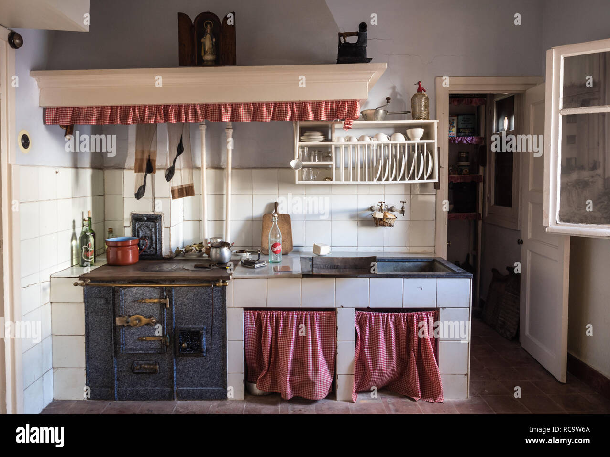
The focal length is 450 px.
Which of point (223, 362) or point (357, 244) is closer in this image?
point (223, 362)

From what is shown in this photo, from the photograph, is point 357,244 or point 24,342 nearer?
point 24,342

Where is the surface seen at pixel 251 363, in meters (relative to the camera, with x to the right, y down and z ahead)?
(-0.35, 0.88, 2.96)

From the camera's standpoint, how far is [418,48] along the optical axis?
11.6ft

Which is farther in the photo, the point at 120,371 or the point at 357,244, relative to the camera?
the point at 357,244

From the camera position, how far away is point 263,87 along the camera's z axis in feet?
9.68

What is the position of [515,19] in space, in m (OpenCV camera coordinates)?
(1.64, -1.62, 3.52)

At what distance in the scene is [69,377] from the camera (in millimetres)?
2901

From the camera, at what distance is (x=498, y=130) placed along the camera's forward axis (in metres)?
4.45

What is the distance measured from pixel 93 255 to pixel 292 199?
59.9 inches

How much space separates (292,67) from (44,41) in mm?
1655

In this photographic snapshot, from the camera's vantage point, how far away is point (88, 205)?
3.36 metres

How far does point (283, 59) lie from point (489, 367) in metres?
2.80

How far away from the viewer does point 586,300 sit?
10.4 ft

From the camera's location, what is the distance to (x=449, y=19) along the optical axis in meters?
3.52

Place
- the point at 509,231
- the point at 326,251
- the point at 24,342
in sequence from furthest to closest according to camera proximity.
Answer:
the point at 509,231 → the point at 326,251 → the point at 24,342

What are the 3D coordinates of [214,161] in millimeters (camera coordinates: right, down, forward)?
(-725, -532, 3604)

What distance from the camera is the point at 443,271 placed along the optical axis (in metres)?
3.18

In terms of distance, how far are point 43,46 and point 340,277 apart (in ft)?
8.07

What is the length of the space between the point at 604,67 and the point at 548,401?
2162 millimetres

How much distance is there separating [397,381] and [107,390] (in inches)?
73.5

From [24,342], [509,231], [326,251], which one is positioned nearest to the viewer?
[24,342]

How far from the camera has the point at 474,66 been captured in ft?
11.6
